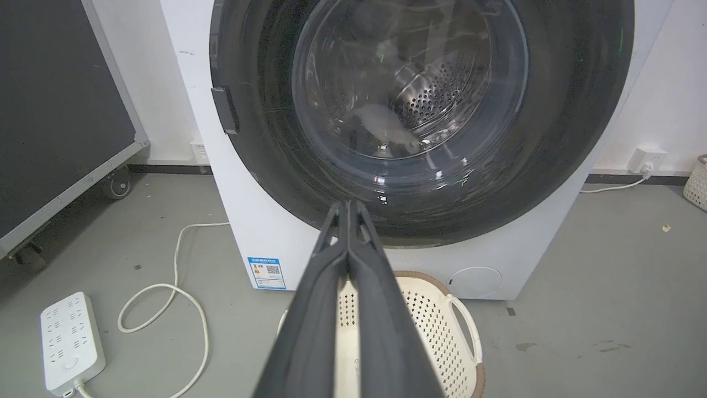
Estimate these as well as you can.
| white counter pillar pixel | Not visible |
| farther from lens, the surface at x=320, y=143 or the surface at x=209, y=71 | The surface at x=320, y=143 |
